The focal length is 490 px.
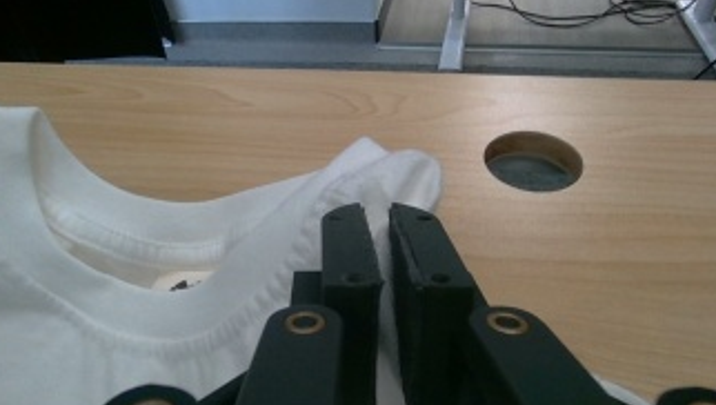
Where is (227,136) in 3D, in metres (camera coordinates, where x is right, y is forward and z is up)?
(-0.080, 0.293, 0.040)

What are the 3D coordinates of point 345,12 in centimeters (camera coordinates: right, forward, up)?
(-4.4, 164.8, 64.0)

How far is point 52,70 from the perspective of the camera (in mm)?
372

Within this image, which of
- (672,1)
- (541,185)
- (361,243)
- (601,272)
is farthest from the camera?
(672,1)

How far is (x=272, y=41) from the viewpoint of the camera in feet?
5.672

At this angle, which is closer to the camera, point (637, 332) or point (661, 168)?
point (637, 332)

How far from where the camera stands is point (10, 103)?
1.116 feet

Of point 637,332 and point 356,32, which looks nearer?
point 637,332

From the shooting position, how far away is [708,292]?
0.198 metres

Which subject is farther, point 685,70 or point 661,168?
point 685,70

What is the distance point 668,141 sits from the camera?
266 millimetres

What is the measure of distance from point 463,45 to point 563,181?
1.483 metres

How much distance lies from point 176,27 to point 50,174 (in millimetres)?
1828

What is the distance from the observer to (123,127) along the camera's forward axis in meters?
0.308

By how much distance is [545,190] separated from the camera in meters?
0.248

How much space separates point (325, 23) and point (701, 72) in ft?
3.757

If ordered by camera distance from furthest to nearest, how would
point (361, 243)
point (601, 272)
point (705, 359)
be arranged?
point (601, 272)
point (705, 359)
point (361, 243)

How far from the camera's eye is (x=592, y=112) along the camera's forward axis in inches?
11.33

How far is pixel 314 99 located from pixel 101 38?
119.1 cm

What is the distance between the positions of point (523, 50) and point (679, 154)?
1466mm

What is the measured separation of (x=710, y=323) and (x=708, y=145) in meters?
0.116

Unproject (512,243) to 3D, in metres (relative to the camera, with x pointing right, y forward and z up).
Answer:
(0.069, 0.221, -0.019)

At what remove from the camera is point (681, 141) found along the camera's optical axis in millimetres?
265
